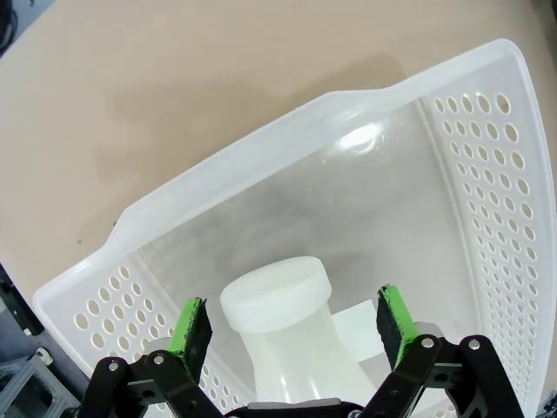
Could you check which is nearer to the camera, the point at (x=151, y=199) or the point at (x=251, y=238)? point at (x=151, y=199)
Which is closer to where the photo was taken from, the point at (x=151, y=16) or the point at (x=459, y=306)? point at (x=151, y=16)
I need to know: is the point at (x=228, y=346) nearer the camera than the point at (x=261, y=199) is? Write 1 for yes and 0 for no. 0
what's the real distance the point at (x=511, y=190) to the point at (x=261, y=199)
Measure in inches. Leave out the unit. 4.9
